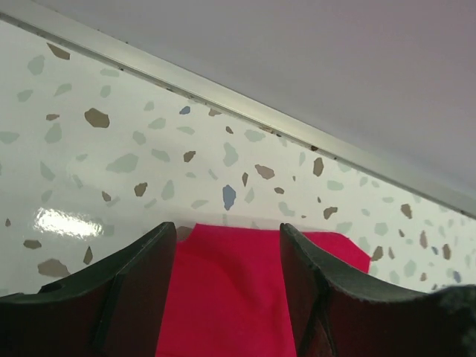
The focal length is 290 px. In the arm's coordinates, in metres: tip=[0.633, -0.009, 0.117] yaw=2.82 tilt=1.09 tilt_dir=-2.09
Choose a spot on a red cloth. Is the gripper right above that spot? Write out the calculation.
Red cloth: at (227, 306)
Spot straight below the gripper: (189, 234)
Offset right in the picture: about 0.034 m
Offset up in the picture: about -0.059 m
Picture right, in the arm's axes = (cos(yaw), sin(yaw)) = (cos(2.82), sin(2.82)) = (-0.949, 0.316)
Picture up, in the arm's axes = (-sin(yaw), cos(yaw)) = (-0.316, -0.949)
Move = offset right * picture right + offset up * picture up = 0.034 * (-0.949, 0.316) + (-0.059) * (-0.316, -0.949) = (-0.014, 0.067) m
Goal = tip + move = (0.633, -0.009) + (-0.014, 0.067) = (0.619, 0.058) m
Distance to move = sqrt((-0.014)^2 + 0.067^2) = 0.068 m
Lined up (within 0.02 m)? 0.068 >= 0.02, so no
